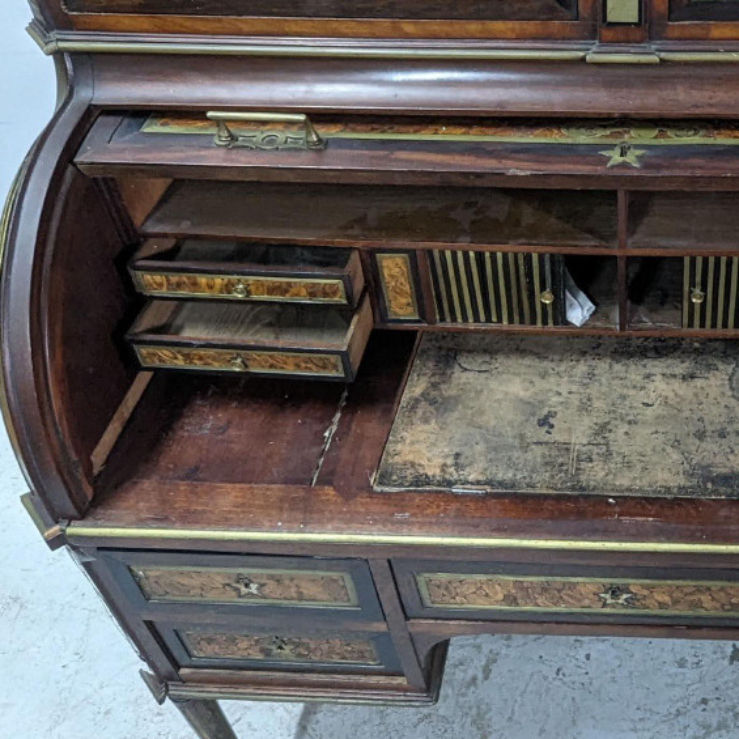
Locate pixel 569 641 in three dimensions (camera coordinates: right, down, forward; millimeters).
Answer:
(363, 493, 2024)

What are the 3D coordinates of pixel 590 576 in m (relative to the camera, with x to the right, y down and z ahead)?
(0.27, 0.25, 1.36)

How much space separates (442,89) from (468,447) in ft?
1.48

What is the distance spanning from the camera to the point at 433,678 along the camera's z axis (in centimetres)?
161

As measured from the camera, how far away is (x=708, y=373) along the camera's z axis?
4.89 ft

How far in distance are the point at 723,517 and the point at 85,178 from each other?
880mm

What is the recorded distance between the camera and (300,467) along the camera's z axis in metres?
1.44

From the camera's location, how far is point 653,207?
4.47 ft

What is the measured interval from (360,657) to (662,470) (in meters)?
0.51

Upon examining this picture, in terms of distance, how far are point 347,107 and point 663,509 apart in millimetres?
598

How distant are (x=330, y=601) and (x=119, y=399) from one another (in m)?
0.39

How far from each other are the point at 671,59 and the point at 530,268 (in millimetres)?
298

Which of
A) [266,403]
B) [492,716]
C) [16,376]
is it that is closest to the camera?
[16,376]

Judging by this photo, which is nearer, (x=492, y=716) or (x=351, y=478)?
(x=351, y=478)

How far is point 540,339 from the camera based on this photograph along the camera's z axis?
1591mm

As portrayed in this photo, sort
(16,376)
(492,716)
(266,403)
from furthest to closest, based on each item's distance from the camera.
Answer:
(492,716) > (266,403) > (16,376)

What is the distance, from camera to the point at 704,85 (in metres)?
1.23

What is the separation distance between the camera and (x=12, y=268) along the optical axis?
4.35ft

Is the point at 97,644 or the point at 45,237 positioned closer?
the point at 45,237

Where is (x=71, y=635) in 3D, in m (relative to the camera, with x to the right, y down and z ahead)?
(-0.57, 0.51, 2.14)

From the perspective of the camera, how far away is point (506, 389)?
1514mm

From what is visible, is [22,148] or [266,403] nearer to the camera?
[266,403]

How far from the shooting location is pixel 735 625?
55.8 inches
